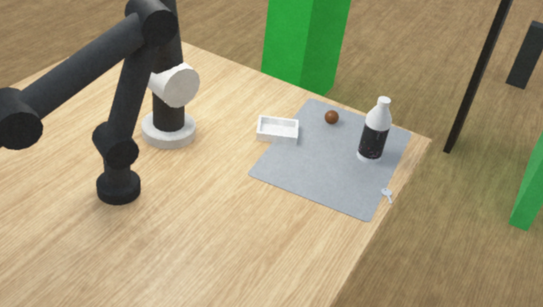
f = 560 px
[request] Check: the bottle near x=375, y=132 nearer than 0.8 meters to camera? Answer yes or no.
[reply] no
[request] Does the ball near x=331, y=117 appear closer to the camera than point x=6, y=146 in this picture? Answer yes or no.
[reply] no
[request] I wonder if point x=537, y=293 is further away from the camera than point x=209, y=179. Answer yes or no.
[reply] yes
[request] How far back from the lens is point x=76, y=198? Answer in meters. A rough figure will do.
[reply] 1.2 meters
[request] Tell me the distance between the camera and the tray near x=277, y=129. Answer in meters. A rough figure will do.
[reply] 1.5 meters
